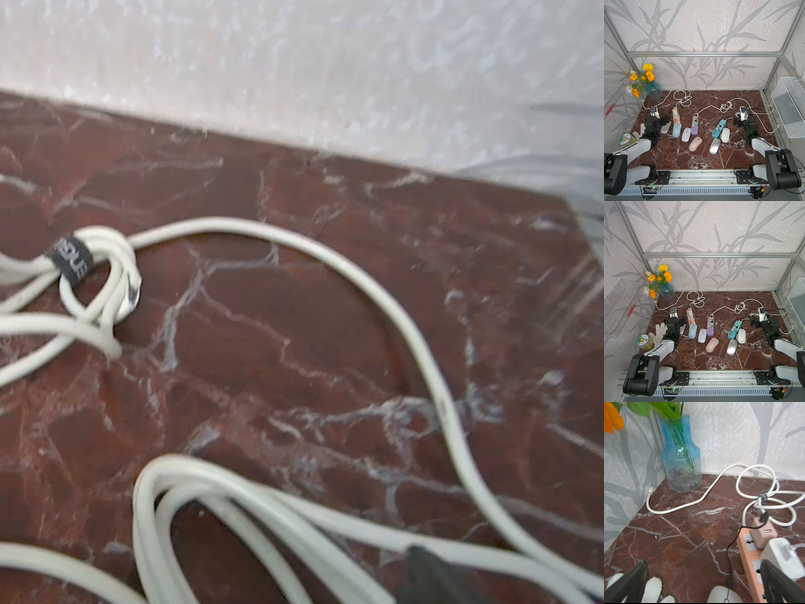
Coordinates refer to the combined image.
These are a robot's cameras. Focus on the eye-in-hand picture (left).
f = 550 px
<question>is the spot at pixel x=481, y=406 closer than 20 cm to the camera
1. No
2. Yes</question>
<answer>1</answer>
<question>is the spot at pixel x=198, y=497 closer than 10 cm to the camera
1. Yes
2. No</question>
<answer>2</answer>
<question>is the spot at pixel x=32, y=95 closer than 80 cm to the camera
1. No
2. Yes</question>
<answer>2</answer>
